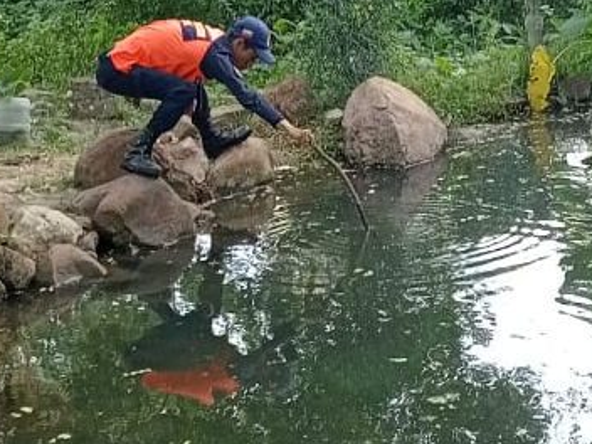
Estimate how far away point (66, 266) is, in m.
6.789
